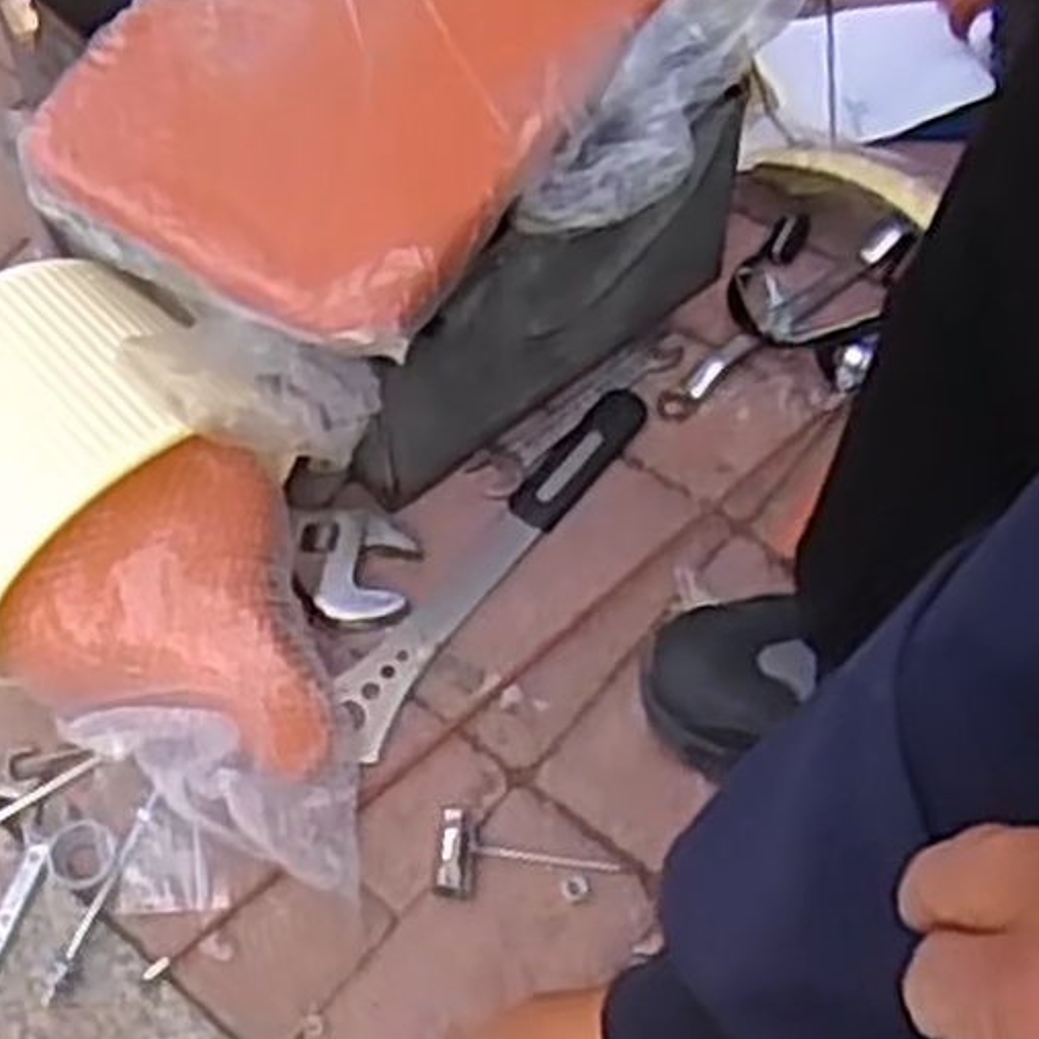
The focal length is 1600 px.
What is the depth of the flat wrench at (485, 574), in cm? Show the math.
Edge pixels: (633, 388), (350, 742)
Actual size across the view ≈ 26.2 cm
Size in the image = √((633 − 350)² + (742 − 388)²) = 453 px
Depth = focal length × actual size / size in the image = 1600 × 26.2 / 453 = 92.5 cm
